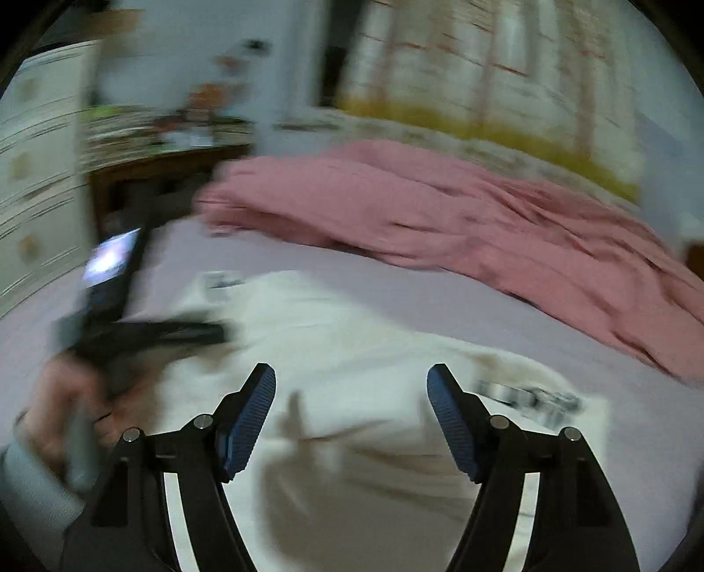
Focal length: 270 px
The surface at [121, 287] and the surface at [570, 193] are 832 mm apart.
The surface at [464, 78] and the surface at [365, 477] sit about 1223 mm from each other.
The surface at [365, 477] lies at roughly 157 mm from the camera.
